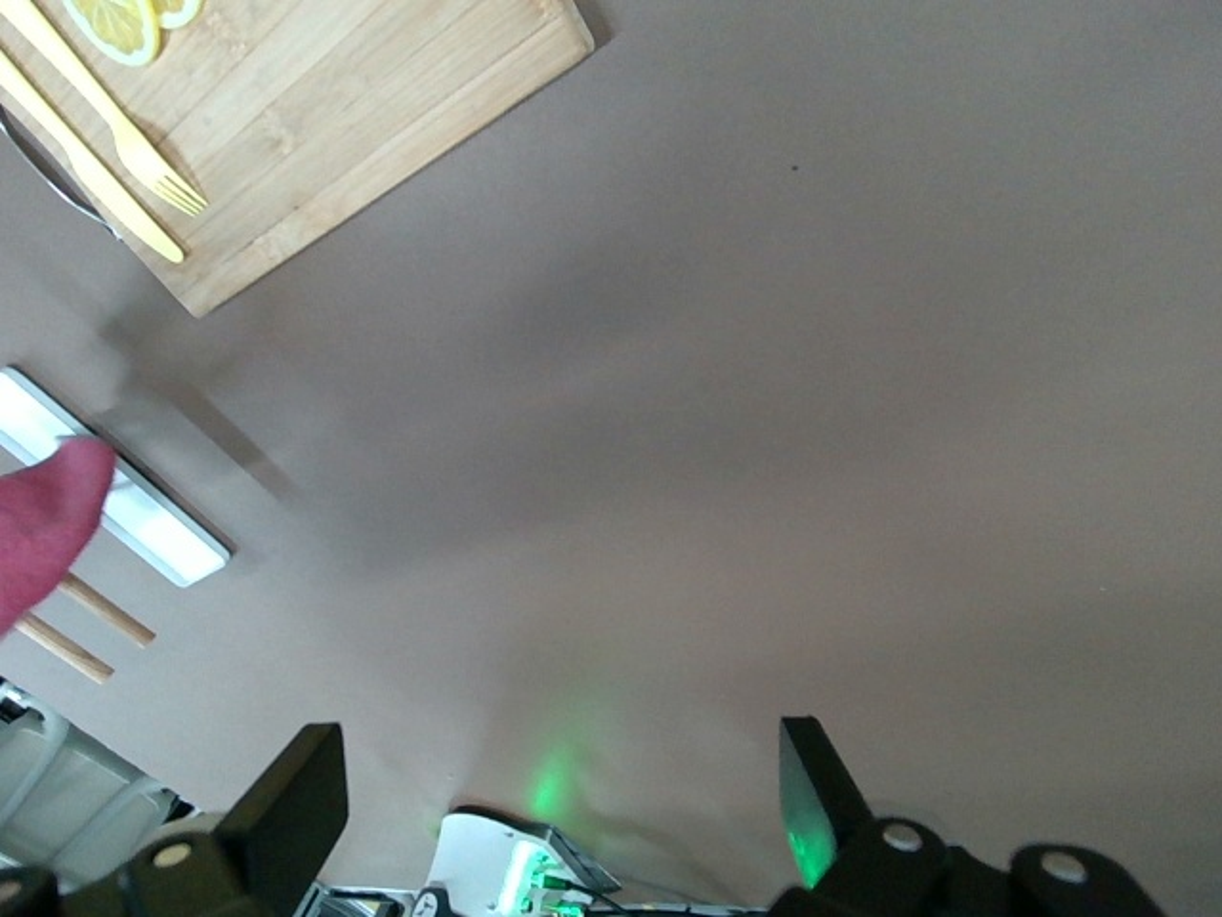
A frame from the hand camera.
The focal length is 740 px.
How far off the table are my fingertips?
27.5 centimetres
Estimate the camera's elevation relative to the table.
35.5 centimetres
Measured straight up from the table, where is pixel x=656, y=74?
0.0 centimetres
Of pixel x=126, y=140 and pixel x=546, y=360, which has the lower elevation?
pixel x=546, y=360
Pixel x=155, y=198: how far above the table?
1.8 centimetres
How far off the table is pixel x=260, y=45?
1.7 centimetres
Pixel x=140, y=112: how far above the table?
1.7 centimetres
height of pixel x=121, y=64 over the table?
1.6 centimetres
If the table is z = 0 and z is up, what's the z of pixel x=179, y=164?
1.7 centimetres
